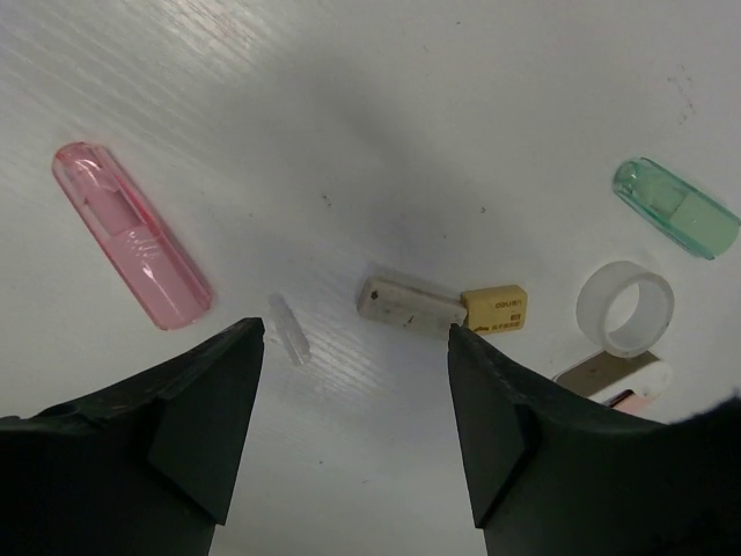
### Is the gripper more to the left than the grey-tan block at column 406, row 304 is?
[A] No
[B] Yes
B

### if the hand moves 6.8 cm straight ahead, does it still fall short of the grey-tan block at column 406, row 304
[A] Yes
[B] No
B

